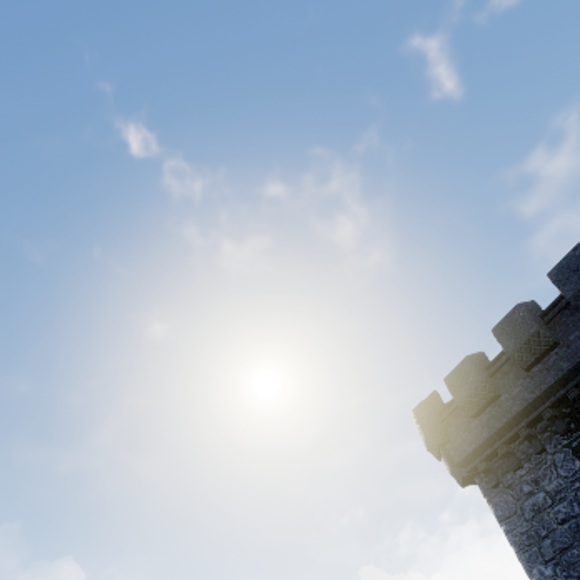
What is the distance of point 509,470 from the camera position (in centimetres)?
1811

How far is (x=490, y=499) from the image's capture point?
18.4m

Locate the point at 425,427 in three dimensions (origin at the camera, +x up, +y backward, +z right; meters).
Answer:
(-5.47, -20.45, 5.07)

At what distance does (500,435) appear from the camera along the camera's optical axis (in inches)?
720

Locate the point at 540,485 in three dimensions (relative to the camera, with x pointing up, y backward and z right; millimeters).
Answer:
(-6398, -17080, 7847)

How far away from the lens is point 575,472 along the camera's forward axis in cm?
1632

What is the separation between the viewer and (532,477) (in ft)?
57.1

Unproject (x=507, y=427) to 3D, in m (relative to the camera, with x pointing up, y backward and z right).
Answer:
(-4.80, -18.13, 7.14)

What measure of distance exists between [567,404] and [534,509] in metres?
3.50

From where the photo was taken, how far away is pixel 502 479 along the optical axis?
1823 cm

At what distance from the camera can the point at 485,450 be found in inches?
735

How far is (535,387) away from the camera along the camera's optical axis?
57.9 feet

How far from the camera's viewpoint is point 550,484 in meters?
16.8

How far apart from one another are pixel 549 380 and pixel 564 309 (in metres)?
2.28
